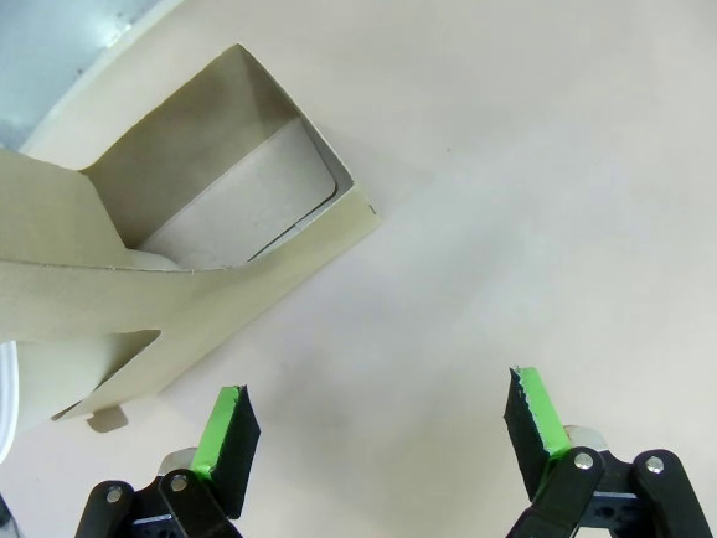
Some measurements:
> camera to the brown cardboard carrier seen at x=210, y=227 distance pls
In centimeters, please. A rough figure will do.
27 cm.
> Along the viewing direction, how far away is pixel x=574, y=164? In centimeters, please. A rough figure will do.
23 cm.
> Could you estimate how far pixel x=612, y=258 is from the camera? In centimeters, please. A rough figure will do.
22 cm.
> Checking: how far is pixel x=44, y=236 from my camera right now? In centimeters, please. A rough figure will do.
12 cm.
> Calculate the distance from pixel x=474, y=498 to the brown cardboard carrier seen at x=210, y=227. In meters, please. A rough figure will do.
0.23 m.
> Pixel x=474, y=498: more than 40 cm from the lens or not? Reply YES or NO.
NO.
